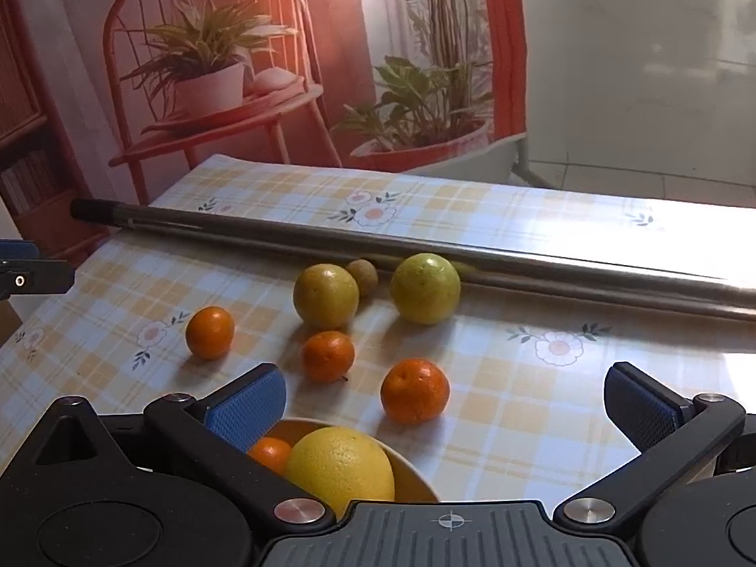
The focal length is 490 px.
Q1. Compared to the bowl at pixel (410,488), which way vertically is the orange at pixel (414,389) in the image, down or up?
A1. up

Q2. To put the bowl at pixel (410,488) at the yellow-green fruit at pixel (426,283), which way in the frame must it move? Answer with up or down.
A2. up

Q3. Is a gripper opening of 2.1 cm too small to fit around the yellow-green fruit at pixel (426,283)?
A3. yes

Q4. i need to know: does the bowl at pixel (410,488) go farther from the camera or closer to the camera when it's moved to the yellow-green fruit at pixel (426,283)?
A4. farther

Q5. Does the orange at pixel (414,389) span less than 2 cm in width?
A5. no

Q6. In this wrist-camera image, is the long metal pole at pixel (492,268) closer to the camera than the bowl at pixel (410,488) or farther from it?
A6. farther

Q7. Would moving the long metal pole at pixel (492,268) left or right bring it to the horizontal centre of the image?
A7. left

